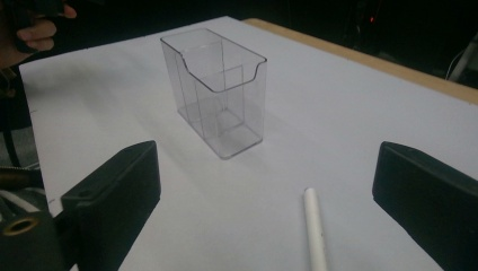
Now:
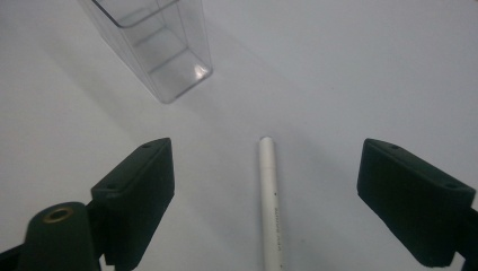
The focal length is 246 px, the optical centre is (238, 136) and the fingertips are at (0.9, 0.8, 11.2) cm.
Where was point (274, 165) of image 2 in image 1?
[319, 211]
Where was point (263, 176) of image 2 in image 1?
[309, 220]
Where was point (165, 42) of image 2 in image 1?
[225, 118]
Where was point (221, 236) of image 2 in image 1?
out of view
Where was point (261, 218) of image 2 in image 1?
[309, 257]
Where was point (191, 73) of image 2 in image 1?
[245, 140]
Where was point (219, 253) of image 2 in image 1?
out of view
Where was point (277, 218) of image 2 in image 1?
[325, 257]
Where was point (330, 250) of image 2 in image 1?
out of view
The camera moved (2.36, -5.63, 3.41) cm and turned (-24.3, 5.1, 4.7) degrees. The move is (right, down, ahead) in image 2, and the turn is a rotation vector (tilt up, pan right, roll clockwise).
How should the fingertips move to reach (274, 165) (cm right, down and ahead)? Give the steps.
Match in image 1: (319, 211)
Lens distortion: small
With the camera's turn undone = (319, 211) rotated by (24.3, -5.1, -4.7) degrees = (294, 98)
Parallax in y = 98 - 165 = -67 px
Pixels from centre = 98 - 136 = -38 px
Depth = (focal length * move down - pixels from centre * move ahead) / parallax = (246 * (-5.63) - (-38) * 3.41) / (-67) = (-1384.98 - (-129.58)) / (-67) = -1255.4 / (-67) = 18.7 cm
Right of the camera = (x - centre x) * depth / focal length = (274 - 238) * 18.7 / 246 = 2.7 cm
Down from the camera = (y - centre y) * depth / focal length = (165 - 136) * 18.7 / 246 = 2.2 cm
From the fingertips = (right, down, depth) - fingertips = (2.7, 2.2, 18.7) - (0.9, 0.8, 11.2) = (1.8, 1.4, 7.5) cm
Between the fingers? no
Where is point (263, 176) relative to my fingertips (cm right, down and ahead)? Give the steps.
Match in image 1: (309, 220)
Lens distortion: small
With the camera's turn undone = (309, 220) rotated by (24.3, -5.1, -4.7) degrees = (285, 107)
Parallax in y = 107 - 176 = -69 px
Pixels from centre = 107 - 136 = -29 px
Depth = (focal length * move down - pixels from centre * move ahead) / parallax = (246 * (-5.63) - (-29) * 3.41) / (-69) = (-1384.98 - (-98.89)) / (-69) = -1286.09 / (-69) = 18.6 cm
Right of the camera = (x - centre x) * depth / focal length = (263 - 238) * 18.6 / 246 = 1.9 cm
Down from the camera = (y - centre y) * depth / focal length = (176 - 136) * 18.6 / 246 = 3.0 cm
From the fingertips = (right, down, depth) - fingertips = (1.9, 3.0, 18.6) - (0.9, 0.8, 11.2) = (1.0, 2.2, 7.4) cm
Between the fingers? no
